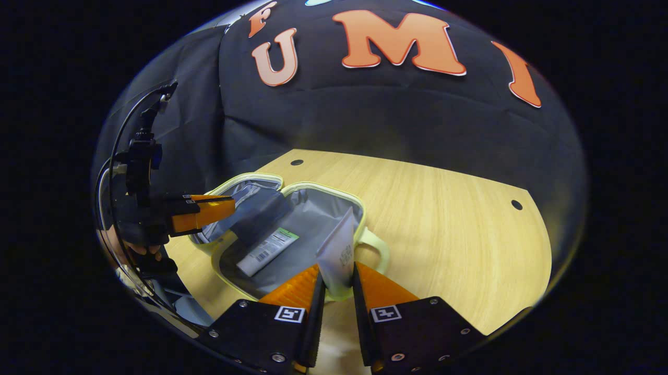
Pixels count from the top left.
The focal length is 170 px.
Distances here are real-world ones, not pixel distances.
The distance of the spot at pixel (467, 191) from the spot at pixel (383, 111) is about 401 mm.
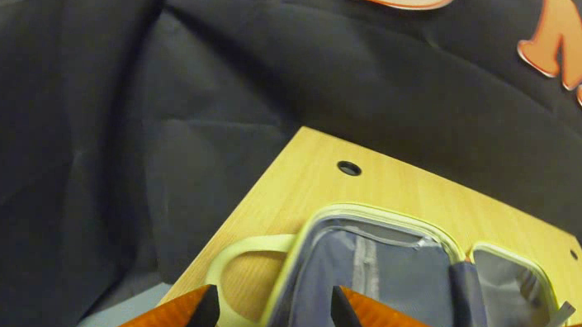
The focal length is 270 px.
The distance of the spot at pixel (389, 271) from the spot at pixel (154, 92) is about 678 mm.
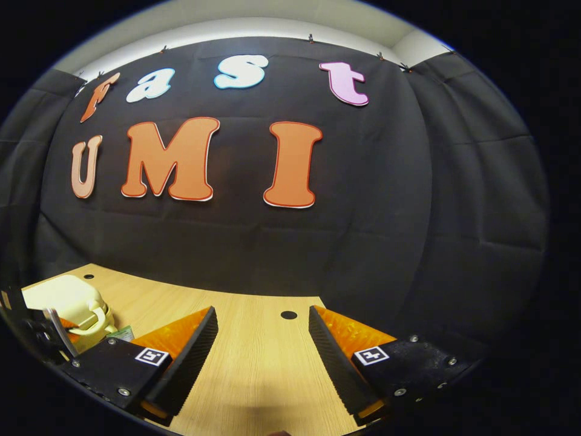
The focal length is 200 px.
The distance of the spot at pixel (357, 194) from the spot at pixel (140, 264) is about 867 mm.
